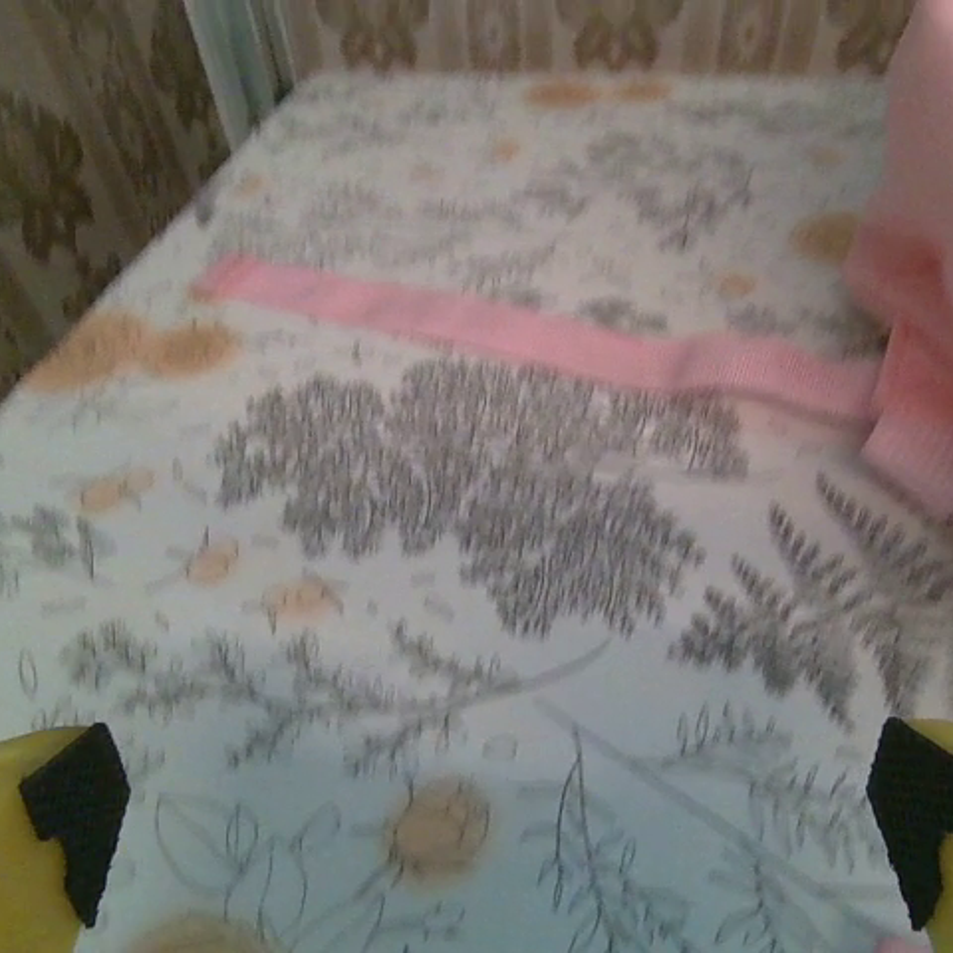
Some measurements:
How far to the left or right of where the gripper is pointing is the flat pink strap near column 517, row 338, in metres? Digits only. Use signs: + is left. -0.009
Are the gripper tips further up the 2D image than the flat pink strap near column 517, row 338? no
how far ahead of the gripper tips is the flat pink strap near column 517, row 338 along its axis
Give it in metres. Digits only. 0.185
